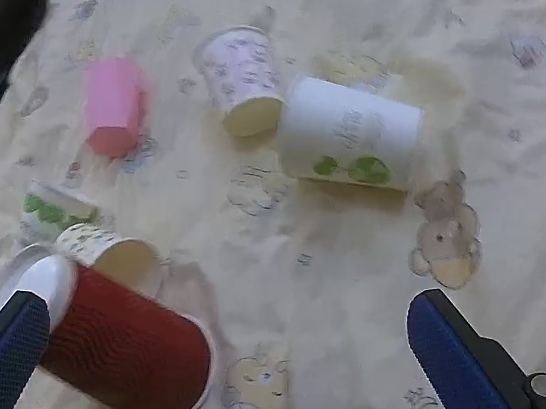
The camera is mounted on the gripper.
Prompt: Is it false that the pink-patterned cup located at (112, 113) sits right of the photo's centre?
Response: Yes.

Prompt: If the photo were mistakenly rotated 180 degrees and then flipped left-to-right, which side of centre would the pink-patterned cup be on, right or left?
Response: Left.

